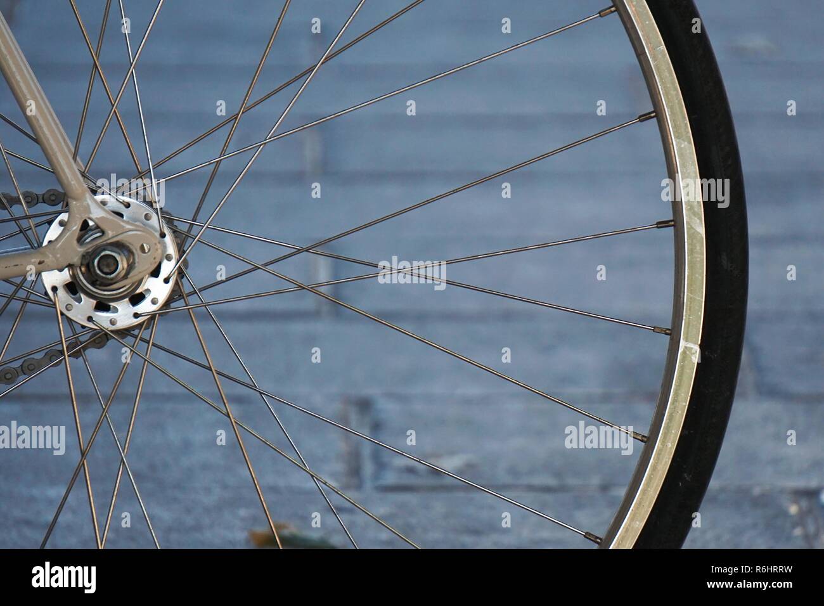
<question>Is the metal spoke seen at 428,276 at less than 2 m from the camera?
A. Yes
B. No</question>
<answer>A</answer>
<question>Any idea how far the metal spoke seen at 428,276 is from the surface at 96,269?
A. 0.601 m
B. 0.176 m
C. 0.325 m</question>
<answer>B</answer>
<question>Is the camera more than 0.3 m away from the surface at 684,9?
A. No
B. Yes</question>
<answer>B</answer>
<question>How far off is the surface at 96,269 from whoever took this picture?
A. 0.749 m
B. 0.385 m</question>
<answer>A</answer>
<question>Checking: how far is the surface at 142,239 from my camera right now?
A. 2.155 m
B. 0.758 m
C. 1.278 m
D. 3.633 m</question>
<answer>B</answer>
